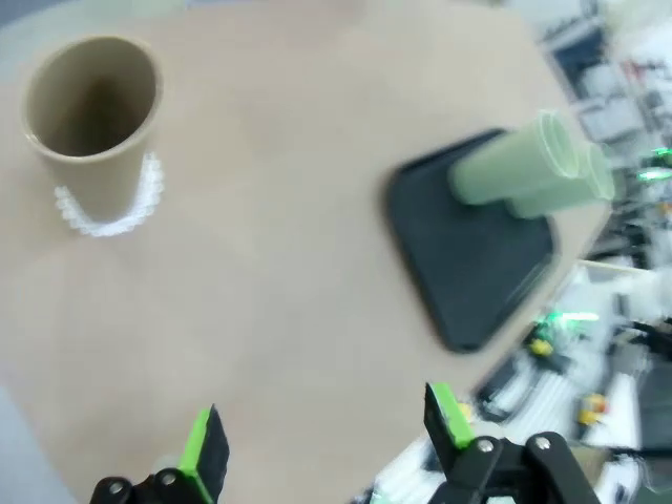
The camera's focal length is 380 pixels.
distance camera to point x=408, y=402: 42.0 cm
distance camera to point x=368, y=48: 46.6 cm
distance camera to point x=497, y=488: 9.0 cm
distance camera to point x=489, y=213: 52.9 cm
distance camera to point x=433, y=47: 53.3 cm
